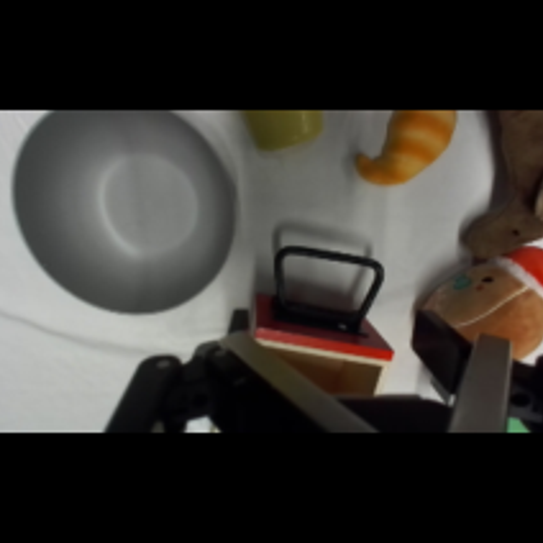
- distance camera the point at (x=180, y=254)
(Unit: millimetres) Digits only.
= 324
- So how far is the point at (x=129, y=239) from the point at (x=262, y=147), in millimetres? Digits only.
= 166
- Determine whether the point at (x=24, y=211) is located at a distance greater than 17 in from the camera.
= No
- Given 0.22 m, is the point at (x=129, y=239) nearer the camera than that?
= No
